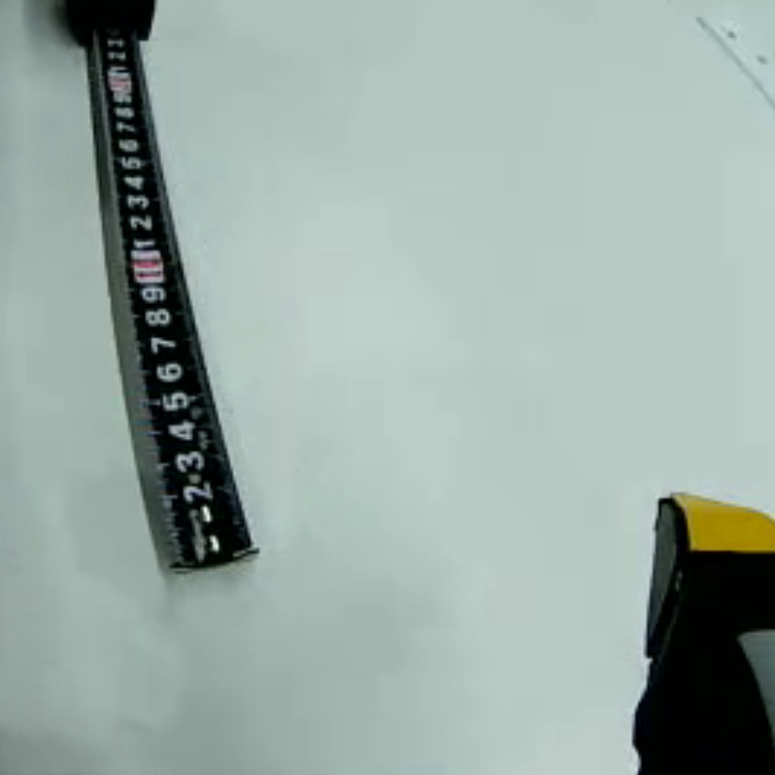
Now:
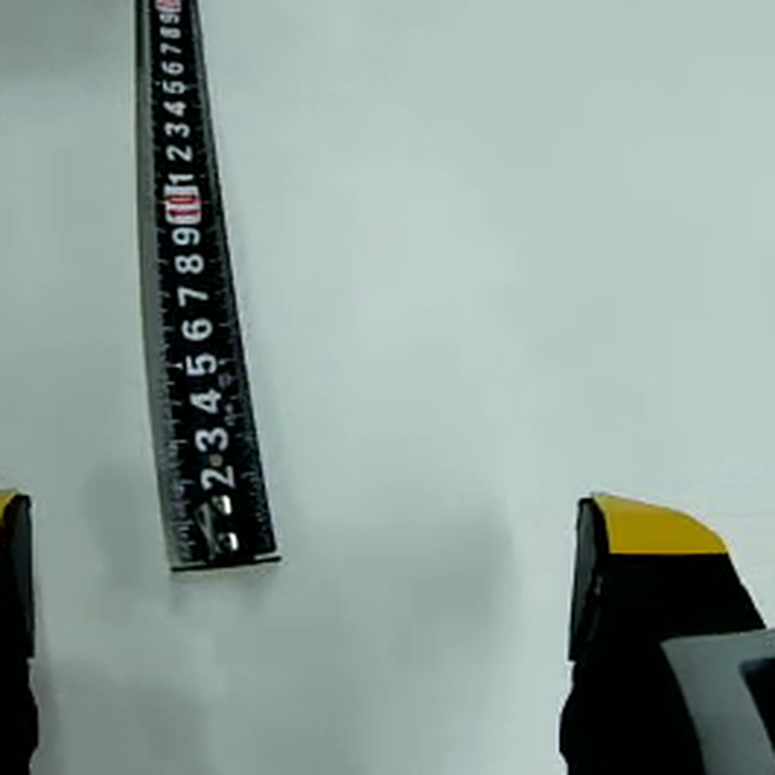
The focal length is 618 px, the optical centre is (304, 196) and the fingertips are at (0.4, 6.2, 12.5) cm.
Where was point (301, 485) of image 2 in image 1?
[270, 494]
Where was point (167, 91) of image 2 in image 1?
[126, 167]
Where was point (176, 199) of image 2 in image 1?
[142, 262]
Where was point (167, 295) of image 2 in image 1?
[142, 344]
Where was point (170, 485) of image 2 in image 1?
[157, 500]
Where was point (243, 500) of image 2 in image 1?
[221, 508]
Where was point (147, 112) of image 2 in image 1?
[110, 186]
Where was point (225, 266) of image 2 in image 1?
[189, 319]
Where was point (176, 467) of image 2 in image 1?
[161, 486]
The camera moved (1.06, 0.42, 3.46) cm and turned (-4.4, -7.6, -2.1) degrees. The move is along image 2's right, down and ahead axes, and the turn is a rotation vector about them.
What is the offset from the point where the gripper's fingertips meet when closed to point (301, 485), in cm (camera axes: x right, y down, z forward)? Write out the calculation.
Same point in image 1: (270, 494)
Lens distortion: too large to triangulate
Estimated depth ≈ 15.0 cm
Right of the camera ≈ -0.1 cm
Down from the camera ≈ 7.6 cm
From the fingertips = (right, down, depth) - fingertips = (-0.1, 7.6, 15.0) - (0.4, 6.2, 12.5) = (-0.5, 1.4, 2.5) cm
Is that point where the fingertips would close? no
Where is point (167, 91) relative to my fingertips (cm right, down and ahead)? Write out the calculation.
Same point in image 1: (126, 167)
Lens distortion: small
Without the rotation = (126, 167) rotated by (4.4, 7.6, 2.1) degrees = (213, 116)
Disparity in x = 213 - 167 = 46 px
Pixels from centre = 213 - 304 = -91 px
Depth = (focal length × move right - pixels from centre × move ahead) / disparity = (618 × 1.06 - (-91) × 3.46) / 46 = (655.08 - (-314.86)) / 46 = 969.94 / 46 = 21.1 cm
Right of the camera ≈ -4.8 cm
Down from the camera ≈ -3.7 cm
From the fingertips = (right, down, depth) - fingertips = (-4.8, -3.7, 21.1) - (0.4, 6.2, 12.5) = (-5.2, -9.9, 8.6) cm
Is that point where the fingertips would close? no
